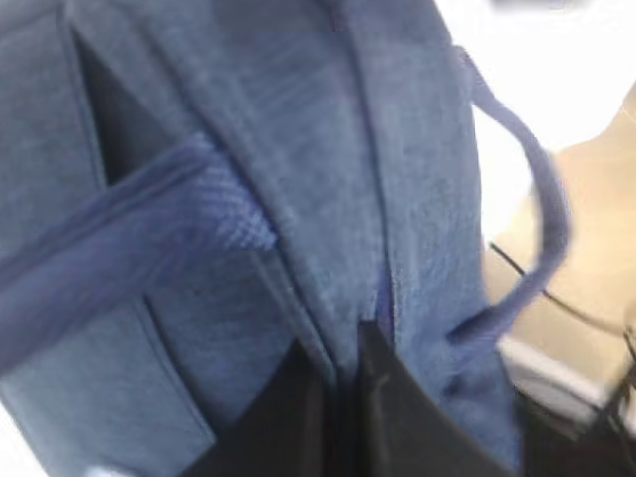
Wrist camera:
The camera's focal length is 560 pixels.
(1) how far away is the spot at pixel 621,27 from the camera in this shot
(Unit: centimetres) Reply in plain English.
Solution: The z-distance from the camera to the spot at pixel 621,27 is 46.3 centimetres.
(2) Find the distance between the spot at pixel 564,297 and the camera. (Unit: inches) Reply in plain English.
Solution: In this image, the depth of the spot at pixel 564,297 is roughly 50.4 inches.
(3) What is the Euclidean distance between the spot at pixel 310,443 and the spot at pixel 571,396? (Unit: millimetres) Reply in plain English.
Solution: Measured point to point, the spot at pixel 310,443 and the spot at pixel 571,396 are 854 millimetres apart.
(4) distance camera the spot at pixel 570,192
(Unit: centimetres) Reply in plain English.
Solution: From the lens, the spot at pixel 570,192 is about 129.7 centimetres away.
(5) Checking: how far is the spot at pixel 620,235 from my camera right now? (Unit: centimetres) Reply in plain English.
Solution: The camera is separated from the spot at pixel 620,235 by 133.5 centimetres.
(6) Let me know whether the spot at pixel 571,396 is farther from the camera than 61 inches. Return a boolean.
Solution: false
